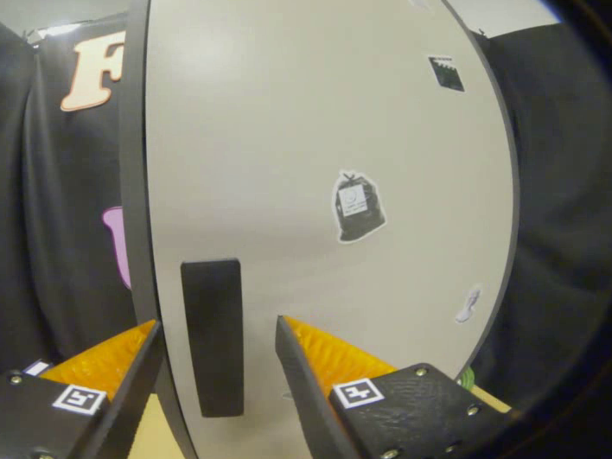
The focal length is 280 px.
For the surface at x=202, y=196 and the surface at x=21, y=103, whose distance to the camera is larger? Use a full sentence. Of the surface at x=202, y=196 and the surface at x=21, y=103, the one sitting further away is the surface at x=21, y=103.
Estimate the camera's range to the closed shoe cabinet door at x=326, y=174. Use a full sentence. Measured from the camera, the closed shoe cabinet door at x=326, y=174 is 0.157 m away.
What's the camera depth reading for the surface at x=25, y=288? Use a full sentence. The camera sees the surface at x=25, y=288 at a depth of 0.432 m.
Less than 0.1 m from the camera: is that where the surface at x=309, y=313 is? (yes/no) no
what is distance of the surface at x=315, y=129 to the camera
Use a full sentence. In camera coordinates, the surface at x=315, y=129 has a depth of 0.153 m.
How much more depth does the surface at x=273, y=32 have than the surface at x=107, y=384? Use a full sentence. The depth gap between the surface at x=107, y=384 and the farther surface at x=273, y=32 is 0.073 m.
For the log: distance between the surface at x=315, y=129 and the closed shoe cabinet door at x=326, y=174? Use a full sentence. A straight line from the surface at x=315, y=129 to the closed shoe cabinet door at x=326, y=174 would be 0.030 m long.
